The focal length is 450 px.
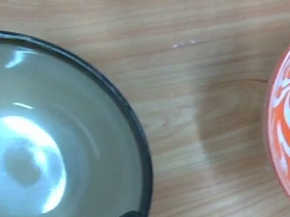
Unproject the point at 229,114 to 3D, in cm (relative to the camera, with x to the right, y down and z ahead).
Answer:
(4.7, 0.3, 25.4)

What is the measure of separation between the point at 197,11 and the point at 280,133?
0.080m

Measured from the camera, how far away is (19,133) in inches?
9.17

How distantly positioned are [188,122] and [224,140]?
0.075ft

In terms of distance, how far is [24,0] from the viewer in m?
0.245

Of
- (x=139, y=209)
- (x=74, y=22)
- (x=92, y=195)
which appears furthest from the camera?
(x=74, y=22)

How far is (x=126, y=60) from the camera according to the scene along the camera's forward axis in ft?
0.817

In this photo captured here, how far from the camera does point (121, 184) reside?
0.669 feet

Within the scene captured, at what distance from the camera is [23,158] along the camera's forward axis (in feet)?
0.767

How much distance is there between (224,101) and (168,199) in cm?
6.3

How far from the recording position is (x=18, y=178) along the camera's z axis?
23.3 cm

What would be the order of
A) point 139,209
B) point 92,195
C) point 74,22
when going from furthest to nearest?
point 74,22 → point 92,195 → point 139,209

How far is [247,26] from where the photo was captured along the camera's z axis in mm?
256

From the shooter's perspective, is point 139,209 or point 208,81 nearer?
point 139,209

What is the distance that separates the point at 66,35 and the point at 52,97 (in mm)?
46

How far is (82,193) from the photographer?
23.0 centimetres

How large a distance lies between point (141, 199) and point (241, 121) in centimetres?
9.1

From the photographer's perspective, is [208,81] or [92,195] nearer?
[92,195]

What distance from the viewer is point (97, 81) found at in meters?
0.189

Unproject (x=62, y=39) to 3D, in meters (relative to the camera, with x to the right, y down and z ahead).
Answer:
(-0.038, -0.033, 0.246)

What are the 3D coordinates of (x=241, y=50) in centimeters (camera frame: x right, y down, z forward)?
(5.4, -3.3, 25.6)

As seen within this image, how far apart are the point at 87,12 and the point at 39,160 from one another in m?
0.077

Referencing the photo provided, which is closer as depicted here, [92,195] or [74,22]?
[92,195]
